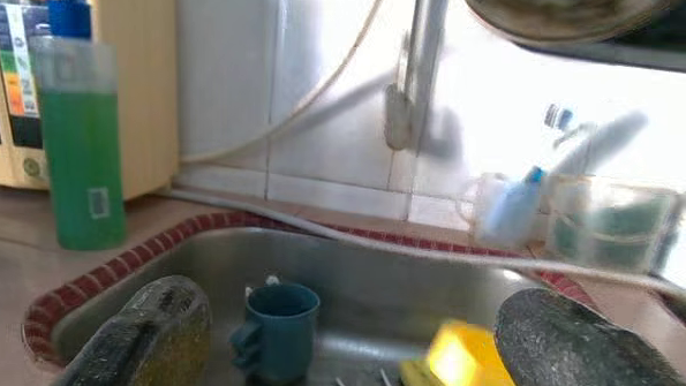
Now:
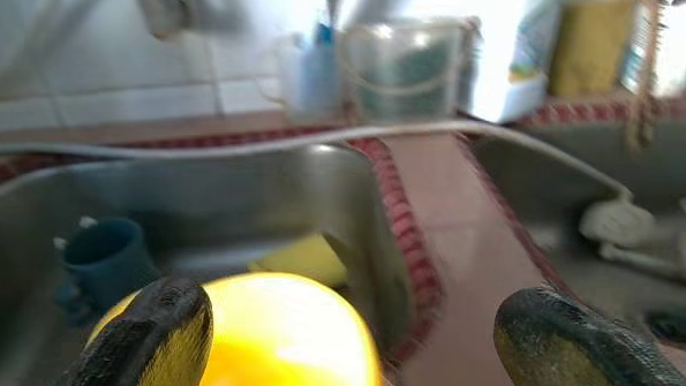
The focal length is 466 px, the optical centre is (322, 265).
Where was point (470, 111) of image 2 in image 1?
[664, 275]
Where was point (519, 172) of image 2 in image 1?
out of view
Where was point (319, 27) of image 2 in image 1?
[534, 168]
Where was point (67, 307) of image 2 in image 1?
[237, 348]
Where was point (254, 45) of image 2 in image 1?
[460, 172]
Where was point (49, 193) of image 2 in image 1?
[247, 247]
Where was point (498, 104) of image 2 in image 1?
out of view
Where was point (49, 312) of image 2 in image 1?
[208, 352]
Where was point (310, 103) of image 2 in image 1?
[502, 231]
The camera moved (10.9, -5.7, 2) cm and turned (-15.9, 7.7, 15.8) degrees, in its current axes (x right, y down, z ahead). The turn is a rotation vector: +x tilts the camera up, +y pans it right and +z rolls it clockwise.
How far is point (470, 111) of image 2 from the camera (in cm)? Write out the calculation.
Same point in image 1: (664, 275)
Lens distortion: small
Without the rotation = (664, 275) rotated by (15.9, -7.7, -15.8) degrees = (566, 65)
Parallax in x = 566 - 470 = 96 px
Pixels from centre = 566 - 322 = 244 px
Depth = (focal length × move right - pixels from centre × move ahead) / parallax = (466 × 10.9 - 244 × 2) / 96 = (5079.4 - 488) / 96 = 4591.4 / 96 = 47.8 cm
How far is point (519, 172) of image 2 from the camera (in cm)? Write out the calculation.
Same point in image 1: out of view, so can't triangulate
Depth by eye ≈ 50.1 cm
